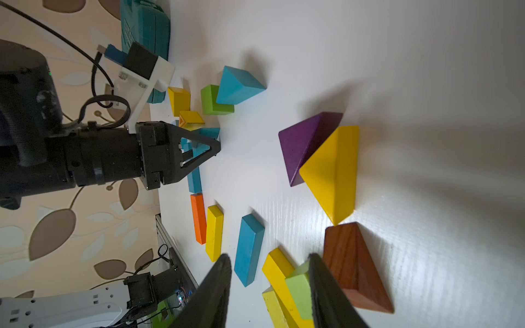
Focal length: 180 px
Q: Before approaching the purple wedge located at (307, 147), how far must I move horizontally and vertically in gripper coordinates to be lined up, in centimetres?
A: right: 3 cm and up: 4 cm
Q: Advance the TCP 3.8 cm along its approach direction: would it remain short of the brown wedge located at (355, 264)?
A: no
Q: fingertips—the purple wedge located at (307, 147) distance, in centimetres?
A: about 7 cm
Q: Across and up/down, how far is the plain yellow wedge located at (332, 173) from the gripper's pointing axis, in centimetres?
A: right: 4 cm and up: 3 cm
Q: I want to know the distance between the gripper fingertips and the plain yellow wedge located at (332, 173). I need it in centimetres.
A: about 6 cm
